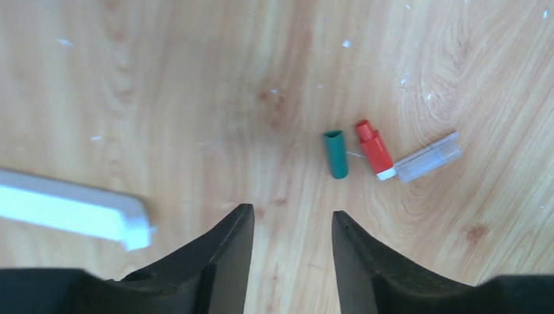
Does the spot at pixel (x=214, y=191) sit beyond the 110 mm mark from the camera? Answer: Yep.
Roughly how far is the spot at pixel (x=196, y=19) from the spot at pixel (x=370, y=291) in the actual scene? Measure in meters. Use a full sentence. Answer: The 3D distance between the spot at pixel (x=196, y=19) and the spot at pixel (x=370, y=291) comes to 0.184 m.
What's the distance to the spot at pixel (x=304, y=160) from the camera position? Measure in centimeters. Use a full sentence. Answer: Along the camera's viewing axis, the spot at pixel (x=304, y=160) is 23.0 cm out.
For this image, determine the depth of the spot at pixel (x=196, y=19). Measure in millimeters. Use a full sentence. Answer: The z-distance from the camera to the spot at pixel (x=196, y=19) is 202 mm.
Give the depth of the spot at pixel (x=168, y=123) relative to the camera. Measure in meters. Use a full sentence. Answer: The distance from the camera to the spot at pixel (x=168, y=123) is 0.234 m.
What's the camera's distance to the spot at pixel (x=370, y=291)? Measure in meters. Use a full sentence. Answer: Relative to the camera, the spot at pixel (x=370, y=291) sits at a depth of 0.067 m.
